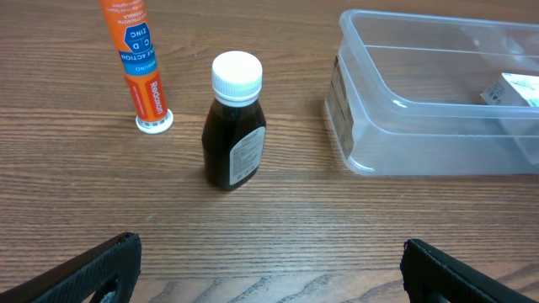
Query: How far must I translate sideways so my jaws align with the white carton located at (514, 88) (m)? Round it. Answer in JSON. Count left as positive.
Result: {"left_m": -0.27}
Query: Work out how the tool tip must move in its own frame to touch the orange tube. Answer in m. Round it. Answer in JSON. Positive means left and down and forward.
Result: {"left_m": 0.10, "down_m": -0.05, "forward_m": 0.14}
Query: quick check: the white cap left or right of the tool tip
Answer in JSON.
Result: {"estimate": "left"}
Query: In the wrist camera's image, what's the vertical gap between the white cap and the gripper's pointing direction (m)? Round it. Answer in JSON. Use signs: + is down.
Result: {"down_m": -0.04}
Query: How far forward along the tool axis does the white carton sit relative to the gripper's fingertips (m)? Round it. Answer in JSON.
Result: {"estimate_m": 0.23}
